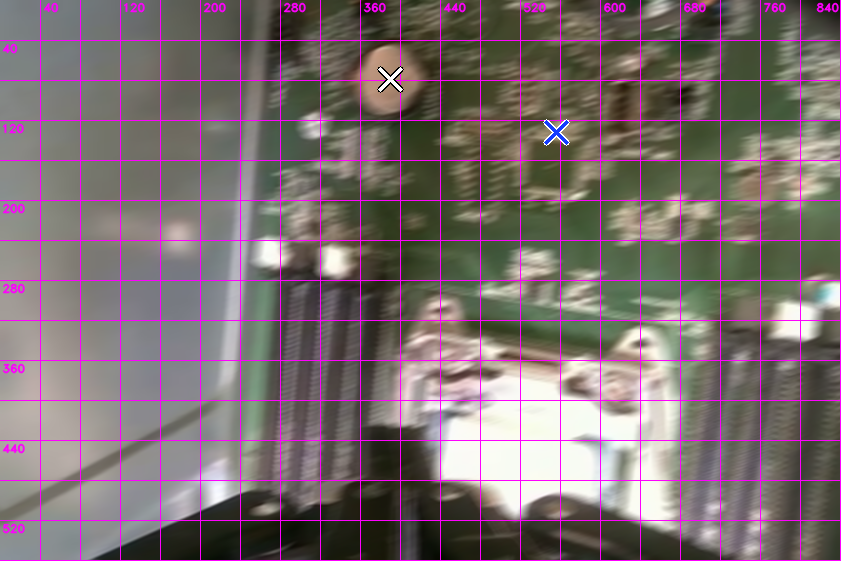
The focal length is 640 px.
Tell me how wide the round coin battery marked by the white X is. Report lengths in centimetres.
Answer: 2.1 centimeters
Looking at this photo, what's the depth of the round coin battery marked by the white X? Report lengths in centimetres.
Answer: 18.4 centimeters
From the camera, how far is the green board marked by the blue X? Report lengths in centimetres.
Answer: 17.5 centimeters
